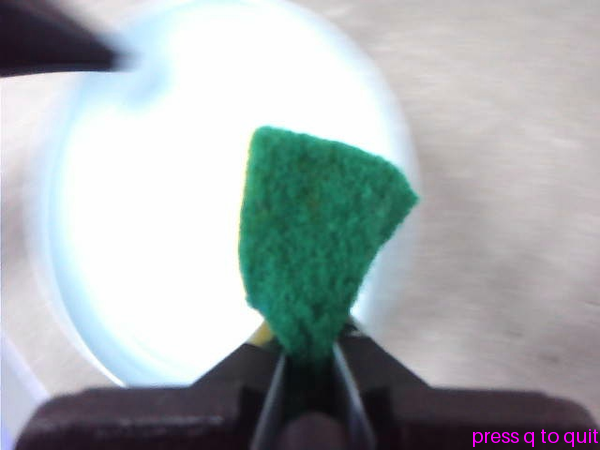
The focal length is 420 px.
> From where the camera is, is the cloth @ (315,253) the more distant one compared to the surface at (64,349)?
no
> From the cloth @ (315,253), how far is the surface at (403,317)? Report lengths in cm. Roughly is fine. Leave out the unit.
22
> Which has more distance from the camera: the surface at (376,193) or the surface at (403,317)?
surface at (403,317)
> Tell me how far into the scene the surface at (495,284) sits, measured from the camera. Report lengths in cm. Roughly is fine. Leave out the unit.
29
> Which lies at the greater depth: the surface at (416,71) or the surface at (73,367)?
surface at (416,71)
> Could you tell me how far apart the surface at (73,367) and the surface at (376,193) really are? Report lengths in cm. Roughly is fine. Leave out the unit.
31
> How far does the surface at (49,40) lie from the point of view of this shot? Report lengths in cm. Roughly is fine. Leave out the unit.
23
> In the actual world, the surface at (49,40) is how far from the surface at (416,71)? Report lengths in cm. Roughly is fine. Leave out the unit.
28
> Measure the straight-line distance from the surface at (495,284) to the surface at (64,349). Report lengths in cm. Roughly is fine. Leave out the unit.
32
